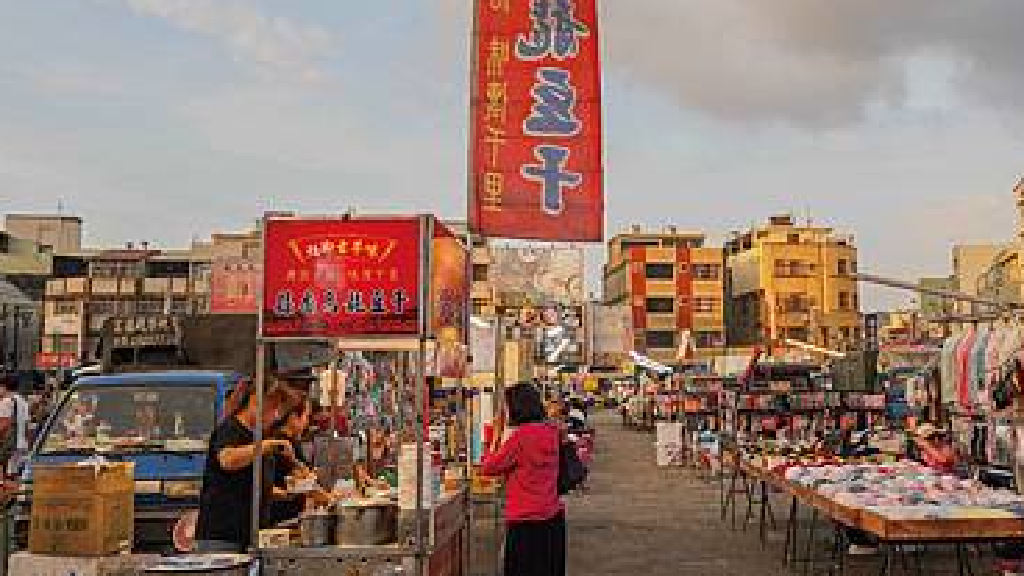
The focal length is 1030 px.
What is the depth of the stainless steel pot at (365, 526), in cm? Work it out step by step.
Edges: (335, 523), (397, 523)
Physical size ≈ 37.1 cm
Size in pixels = 397 − 335 = 62 px
Depth = focal length × physical size / size in pixels = 1030 × 37.1 / 62 = 616.3 cm
